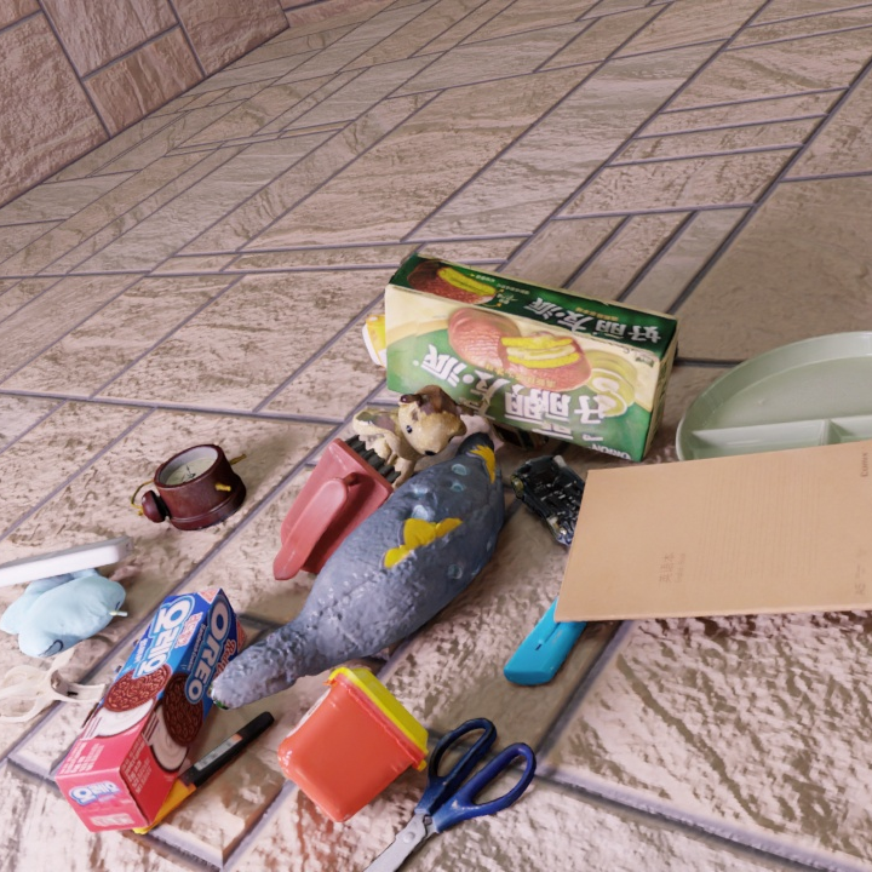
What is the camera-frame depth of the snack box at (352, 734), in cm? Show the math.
Opposite edges: (301, 791), (396, 698)
Actual size across the view ≈ 8.5 cm
Size in pixels = √((396 − 301)² + (791 − 698)²) = 133 px
Focal length ≈ 1110 px
Distance from the camera = focal length × actual size ÷ size in pixels = 1110 × 8.5 ÷ 133 = 70.9 cm
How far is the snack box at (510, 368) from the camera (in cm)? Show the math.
Opposite edges: (383, 322), (664, 391)
Actual size across the view ≈ 24.3 cm
Size in pixels = √((664 − 383)² + (391 − 322)²) = 289 px
Distance from the camera = focal length × actual size ÷ size in pixels = 1110 × 24.3 ÷ 289 = 93.3 cm
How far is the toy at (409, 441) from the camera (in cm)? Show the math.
Opposite edges: (372, 452), (448, 395)
Actual size across the view ≈ 8.2 cm
Size in pixels = √((448 − 372)² + (452 − 395)²) = 95 px
Distance from the camera = focal length × actual size ÷ size in pixels = 1110 × 8.2 ÷ 95 = 95.8 cm
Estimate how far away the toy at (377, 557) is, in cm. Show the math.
Opposite edges: (224, 708), (493, 440)
Actual size across the view ≈ 29.3 cm
Size in pixels = √((493 − 224)² + (708 − 440)²) = 380 px
Distance from the camera = focal length × actual size ÷ size in pixels = 1110 × 29.3 ÷ 380 = 85.6 cm
